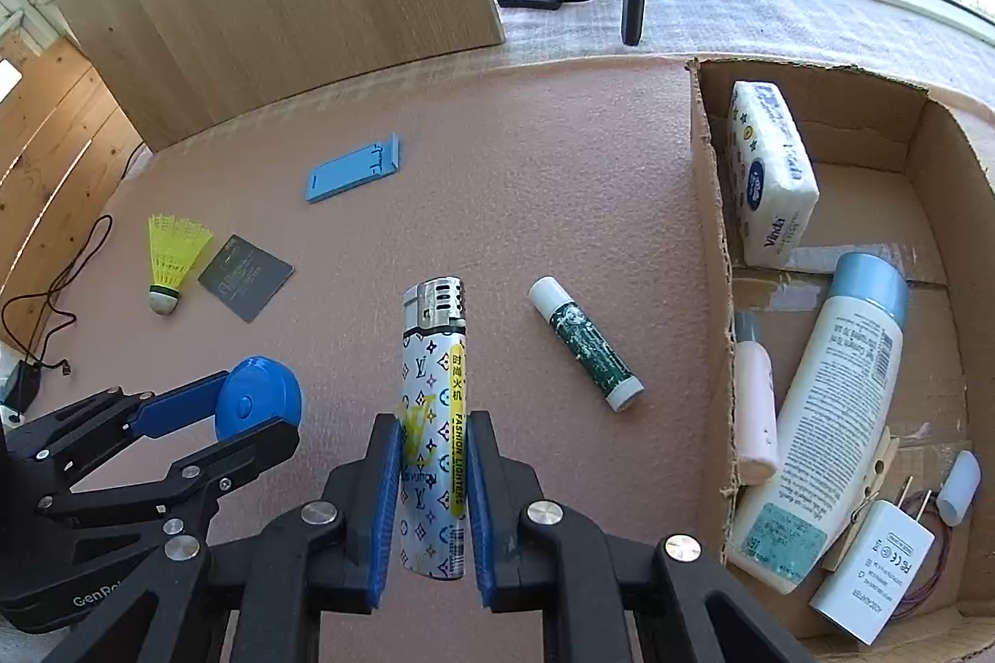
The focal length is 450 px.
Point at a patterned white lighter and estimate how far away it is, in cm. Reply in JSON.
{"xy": [436, 425], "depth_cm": 11.3}
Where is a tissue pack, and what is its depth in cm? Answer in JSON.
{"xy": [770, 173], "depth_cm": 13.3}
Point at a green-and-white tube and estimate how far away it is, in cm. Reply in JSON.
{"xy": [584, 342], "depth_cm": 18.4}
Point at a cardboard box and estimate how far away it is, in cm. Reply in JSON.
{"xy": [714, 213], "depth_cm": 14.2}
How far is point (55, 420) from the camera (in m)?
0.157
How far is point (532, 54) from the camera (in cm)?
32.6
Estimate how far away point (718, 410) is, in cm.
12.9
